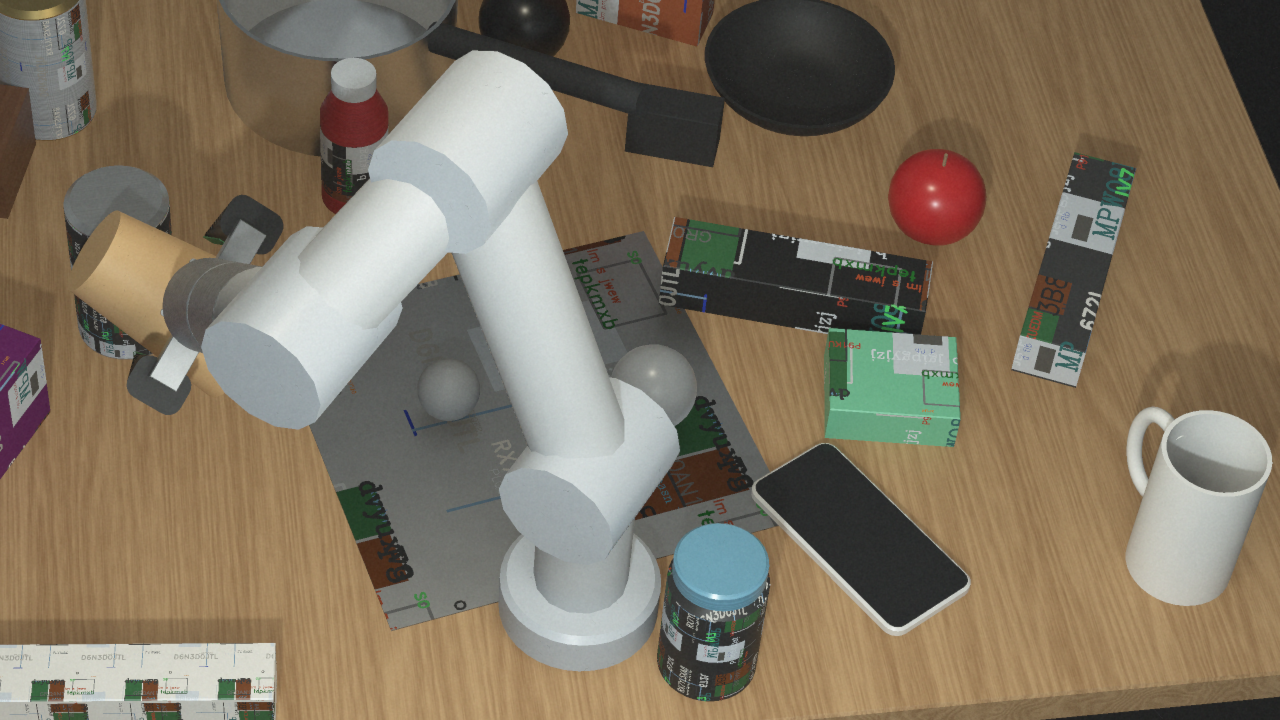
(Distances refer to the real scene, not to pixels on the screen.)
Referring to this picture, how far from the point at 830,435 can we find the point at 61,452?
497 mm

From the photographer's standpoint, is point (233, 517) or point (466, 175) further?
point (233, 517)

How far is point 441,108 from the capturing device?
148.2cm

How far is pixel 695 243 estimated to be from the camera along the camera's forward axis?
75.20 inches

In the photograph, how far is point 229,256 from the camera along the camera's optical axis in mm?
1685

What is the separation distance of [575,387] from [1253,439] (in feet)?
1.462

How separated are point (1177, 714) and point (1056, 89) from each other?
71.4cm

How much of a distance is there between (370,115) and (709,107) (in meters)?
0.250

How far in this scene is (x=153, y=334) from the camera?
173.2 cm

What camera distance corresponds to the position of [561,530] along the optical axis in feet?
5.352

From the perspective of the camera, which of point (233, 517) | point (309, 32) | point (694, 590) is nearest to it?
point (694, 590)

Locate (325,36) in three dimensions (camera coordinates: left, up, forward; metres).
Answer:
(0.230, 0.237, 2.072)

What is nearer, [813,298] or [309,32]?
[813,298]

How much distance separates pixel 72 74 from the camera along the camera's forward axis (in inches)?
76.71

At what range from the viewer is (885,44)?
2.061 meters

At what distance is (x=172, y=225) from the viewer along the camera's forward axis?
194.4 centimetres

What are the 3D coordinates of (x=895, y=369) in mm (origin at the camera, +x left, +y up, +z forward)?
(-168, -6, 1862)
